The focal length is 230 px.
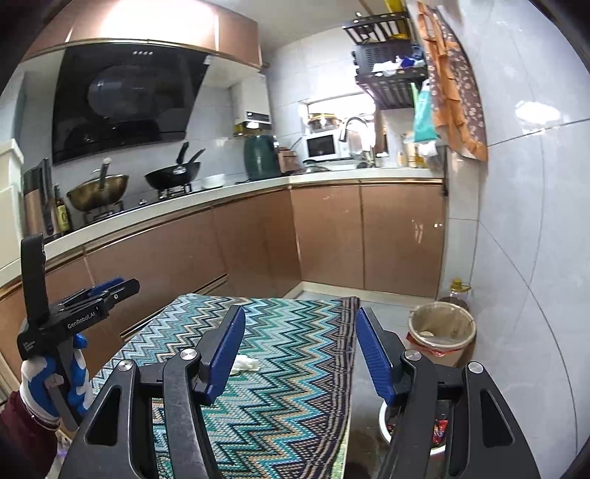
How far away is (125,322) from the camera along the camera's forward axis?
23.44 inches

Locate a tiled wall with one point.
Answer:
(534, 258)

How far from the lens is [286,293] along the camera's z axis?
145.2 centimetres

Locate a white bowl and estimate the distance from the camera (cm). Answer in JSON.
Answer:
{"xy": [382, 419], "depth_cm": 41.6}

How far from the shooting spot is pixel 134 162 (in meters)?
0.993

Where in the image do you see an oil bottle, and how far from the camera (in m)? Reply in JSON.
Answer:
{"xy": [457, 289], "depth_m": 0.789}

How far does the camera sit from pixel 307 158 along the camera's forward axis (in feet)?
5.998

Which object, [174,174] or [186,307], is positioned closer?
[186,307]

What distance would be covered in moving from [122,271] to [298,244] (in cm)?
109.7

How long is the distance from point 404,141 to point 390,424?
1666 millimetres

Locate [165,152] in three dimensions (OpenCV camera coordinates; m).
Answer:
(-0.861, -0.625, 1.169)

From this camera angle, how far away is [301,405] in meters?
0.315

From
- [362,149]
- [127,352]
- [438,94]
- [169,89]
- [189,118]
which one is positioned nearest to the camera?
[127,352]

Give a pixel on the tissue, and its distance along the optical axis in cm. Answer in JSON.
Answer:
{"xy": [246, 363], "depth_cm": 40.1}

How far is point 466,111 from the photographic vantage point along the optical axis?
523 millimetres

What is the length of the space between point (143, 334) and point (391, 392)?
69.9 cm

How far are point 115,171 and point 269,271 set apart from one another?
1.099 m

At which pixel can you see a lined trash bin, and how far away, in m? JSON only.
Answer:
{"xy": [440, 326], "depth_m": 0.796}

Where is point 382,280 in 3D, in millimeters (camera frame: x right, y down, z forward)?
(487, 176, 1286)

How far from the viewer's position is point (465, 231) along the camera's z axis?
0.796 meters

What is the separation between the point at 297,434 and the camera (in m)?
0.260

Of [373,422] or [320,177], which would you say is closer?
[373,422]
